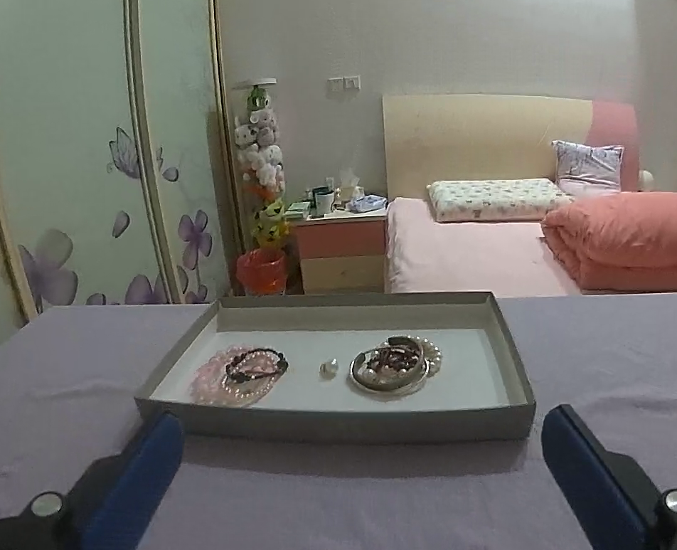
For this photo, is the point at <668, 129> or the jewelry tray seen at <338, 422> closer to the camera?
Looks like the jewelry tray seen at <338, 422>.
